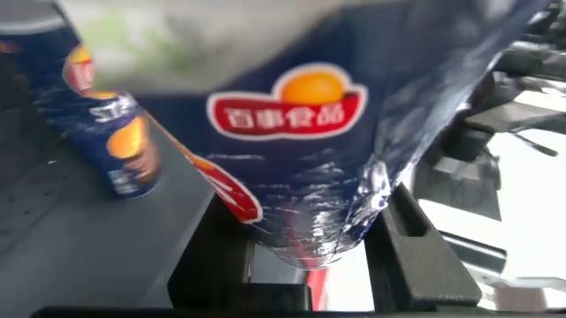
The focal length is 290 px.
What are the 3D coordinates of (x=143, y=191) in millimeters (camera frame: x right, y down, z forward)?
(-162, 33, 338)

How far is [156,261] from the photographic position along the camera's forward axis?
11.42 inches

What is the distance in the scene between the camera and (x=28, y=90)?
22.2 cm

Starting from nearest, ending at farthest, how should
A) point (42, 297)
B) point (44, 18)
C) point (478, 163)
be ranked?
point (44, 18) → point (42, 297) → point (478, 163)

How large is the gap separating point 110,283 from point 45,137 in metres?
0.165

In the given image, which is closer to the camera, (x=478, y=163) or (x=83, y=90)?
(x=83, y=90)

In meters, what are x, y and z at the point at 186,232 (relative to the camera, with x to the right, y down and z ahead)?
(-0.104, 0.075, 0.312)

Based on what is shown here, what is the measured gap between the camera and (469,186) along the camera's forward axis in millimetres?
502

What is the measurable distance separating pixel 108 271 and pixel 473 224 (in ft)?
1.628

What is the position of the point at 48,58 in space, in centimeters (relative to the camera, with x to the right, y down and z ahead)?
(-16.9, -7.5, 20.8)

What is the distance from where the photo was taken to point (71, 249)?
0.294 m

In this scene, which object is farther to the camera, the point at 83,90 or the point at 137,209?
the point at 137,209

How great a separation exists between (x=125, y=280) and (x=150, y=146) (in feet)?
0.463

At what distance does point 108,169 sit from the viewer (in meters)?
0.299

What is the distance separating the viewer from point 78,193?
33.7 cm

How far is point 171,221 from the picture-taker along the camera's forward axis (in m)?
0.321

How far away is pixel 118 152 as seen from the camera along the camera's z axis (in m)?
0.289

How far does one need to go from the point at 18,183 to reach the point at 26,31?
0.168m

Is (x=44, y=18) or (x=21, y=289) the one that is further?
(x=21, y=289)

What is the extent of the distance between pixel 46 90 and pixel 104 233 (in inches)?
6.13

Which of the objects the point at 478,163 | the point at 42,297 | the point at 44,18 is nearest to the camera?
the point at 44,18

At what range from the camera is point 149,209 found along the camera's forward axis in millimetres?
328

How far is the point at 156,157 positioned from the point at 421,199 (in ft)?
1.334
